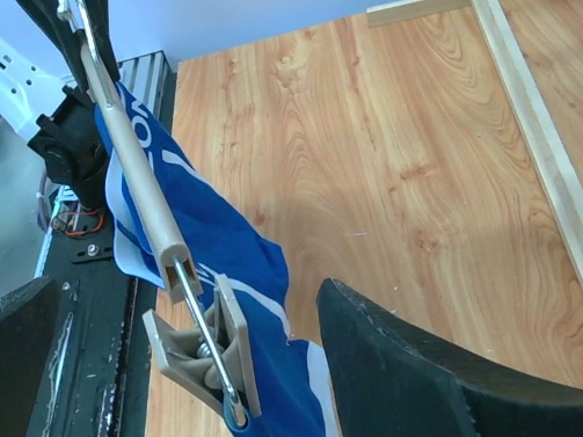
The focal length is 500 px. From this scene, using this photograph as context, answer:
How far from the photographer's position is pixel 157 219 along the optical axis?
0.513ft

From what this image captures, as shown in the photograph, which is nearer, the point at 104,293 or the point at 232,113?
the point at 104,293

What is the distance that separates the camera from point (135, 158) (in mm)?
182

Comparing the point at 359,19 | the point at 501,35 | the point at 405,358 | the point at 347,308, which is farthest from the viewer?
the point at 359,19

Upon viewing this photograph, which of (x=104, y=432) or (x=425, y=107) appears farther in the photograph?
(x=425, y=107)

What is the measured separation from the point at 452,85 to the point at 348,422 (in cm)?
56.4

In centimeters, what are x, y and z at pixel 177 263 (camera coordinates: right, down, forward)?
(-3.5, 1.4, 14.9)

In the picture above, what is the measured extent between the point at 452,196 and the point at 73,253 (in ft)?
1.376

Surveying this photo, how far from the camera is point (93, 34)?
9.77 inches

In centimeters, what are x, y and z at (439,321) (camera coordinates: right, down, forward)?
(12.3, 8.8, 44.7)

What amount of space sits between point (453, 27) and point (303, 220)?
347 millimetres

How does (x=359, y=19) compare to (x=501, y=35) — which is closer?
(x=501, y=35)

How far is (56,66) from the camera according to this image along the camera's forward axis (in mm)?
794

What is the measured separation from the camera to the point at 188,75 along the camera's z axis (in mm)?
747

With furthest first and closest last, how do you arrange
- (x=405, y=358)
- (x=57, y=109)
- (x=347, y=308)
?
1. (x=57, y=109)
2. (x=347, y=308)
3. (x=405, y=358)

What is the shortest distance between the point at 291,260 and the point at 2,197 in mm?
445

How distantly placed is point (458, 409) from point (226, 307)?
8.3 cm

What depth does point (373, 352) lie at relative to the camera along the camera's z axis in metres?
0.104

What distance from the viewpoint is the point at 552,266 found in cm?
46.1

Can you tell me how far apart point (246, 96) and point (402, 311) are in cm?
37.3

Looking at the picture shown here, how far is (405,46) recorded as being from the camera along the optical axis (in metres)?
0.678

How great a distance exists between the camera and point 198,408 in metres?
0.431

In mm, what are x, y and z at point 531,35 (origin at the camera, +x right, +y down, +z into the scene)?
(278, -216, 642)
